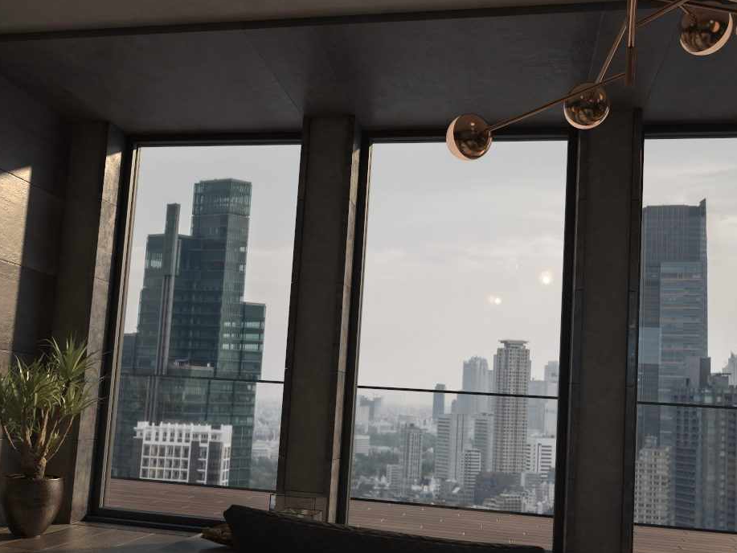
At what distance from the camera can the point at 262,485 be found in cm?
504

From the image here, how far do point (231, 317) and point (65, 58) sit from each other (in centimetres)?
202

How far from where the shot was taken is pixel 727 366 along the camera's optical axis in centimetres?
458

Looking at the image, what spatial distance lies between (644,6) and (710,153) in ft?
5.32

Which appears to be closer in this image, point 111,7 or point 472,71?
point 111,7

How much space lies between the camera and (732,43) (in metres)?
3.90

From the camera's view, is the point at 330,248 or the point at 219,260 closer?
the point at 330,248

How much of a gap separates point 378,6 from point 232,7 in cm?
79

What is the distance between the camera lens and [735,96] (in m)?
4.48

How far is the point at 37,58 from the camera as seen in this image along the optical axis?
458cm

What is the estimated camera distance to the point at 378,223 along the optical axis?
17.2ft

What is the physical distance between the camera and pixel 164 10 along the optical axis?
13.3 ft

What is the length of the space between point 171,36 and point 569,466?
350 centimetres

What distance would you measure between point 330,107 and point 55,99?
197cm

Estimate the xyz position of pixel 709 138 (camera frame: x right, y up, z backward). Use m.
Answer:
(2.30, 0.92, -4.89)

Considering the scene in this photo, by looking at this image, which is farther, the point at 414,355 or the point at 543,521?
the point at 414,355

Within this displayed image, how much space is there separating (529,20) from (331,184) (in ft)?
5.94

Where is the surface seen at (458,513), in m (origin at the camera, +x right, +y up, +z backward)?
(0.62, -1.62, -4.73)

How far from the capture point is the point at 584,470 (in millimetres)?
4375

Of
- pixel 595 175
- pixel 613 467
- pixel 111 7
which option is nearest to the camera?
pixel 111 7

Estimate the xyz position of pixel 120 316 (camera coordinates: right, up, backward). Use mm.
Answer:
(-1927, -311, -5520)

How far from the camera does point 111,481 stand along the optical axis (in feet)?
17.3

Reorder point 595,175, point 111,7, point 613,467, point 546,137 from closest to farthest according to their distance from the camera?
1. point 111,7
2. point 613,467
3. point 595,175
4. point 546,137
